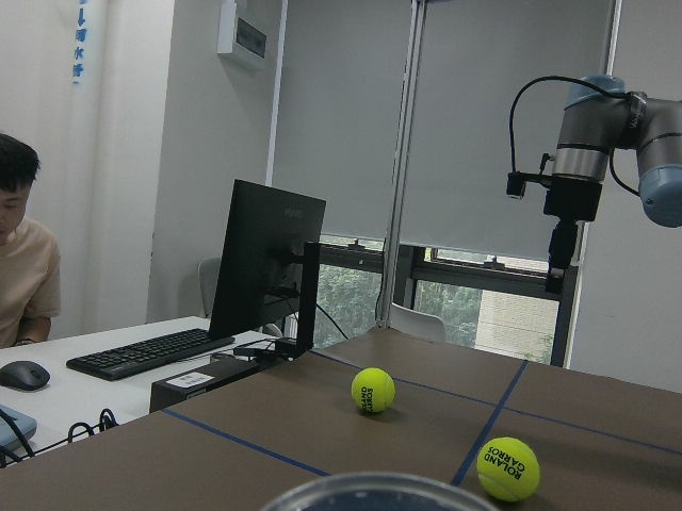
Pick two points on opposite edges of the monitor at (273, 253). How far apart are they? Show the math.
Real span ≈ 31.2 cm
Edge pixels: (262, 325), (284, 191)
Span in the image = √((284 − 262)² + (325 − 191)²) = 136 px
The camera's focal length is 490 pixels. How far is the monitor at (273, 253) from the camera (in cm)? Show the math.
Distance from the camera = focal length × real span / span in the image = 490 × 31.2 / 136 = 112.4 cm
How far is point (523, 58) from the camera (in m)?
2.338
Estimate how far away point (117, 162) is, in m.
2.229
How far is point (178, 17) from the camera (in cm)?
214.3
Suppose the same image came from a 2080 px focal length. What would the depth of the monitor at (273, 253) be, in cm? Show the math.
Distance from the camera = focal length × real span / span in the image = 2080 × 31.2 / 136 = 477.2 cm
